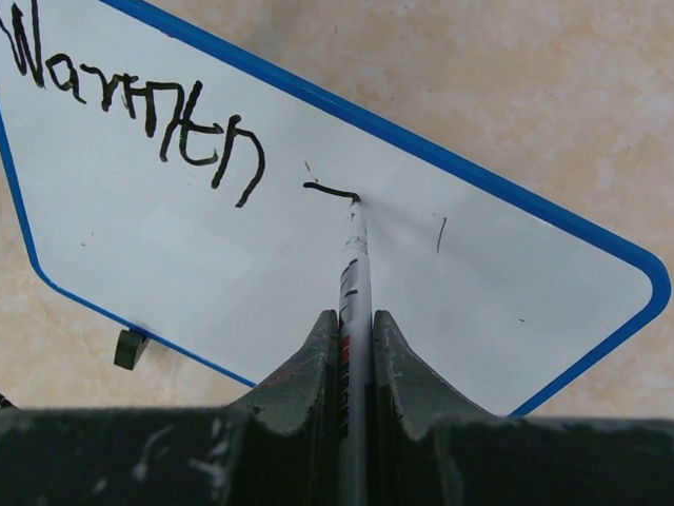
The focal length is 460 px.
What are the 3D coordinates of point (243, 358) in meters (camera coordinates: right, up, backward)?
(-0.058, -0.067, -0.293)

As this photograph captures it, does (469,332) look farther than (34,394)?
No

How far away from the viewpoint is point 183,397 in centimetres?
33.4

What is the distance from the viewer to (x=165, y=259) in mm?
257

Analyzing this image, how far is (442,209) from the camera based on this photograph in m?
0.176

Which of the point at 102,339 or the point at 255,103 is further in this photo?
the point at 102,339

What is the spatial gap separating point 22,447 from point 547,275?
0.181 meters

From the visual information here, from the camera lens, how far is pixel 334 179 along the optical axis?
0.608 ft

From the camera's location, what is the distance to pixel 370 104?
34.1 cm

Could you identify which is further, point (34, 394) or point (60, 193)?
point (34, 394)

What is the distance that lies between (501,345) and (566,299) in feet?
0.135

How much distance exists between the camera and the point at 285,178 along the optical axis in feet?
0.636

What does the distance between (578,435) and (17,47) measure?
9.60 inches

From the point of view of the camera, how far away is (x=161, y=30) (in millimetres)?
170

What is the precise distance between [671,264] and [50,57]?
0.408 meters

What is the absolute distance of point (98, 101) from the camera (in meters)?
0.202

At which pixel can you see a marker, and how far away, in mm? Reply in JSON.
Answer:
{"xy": [353, 269], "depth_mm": 147}

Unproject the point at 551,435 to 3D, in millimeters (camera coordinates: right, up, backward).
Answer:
(15, -13, -31)
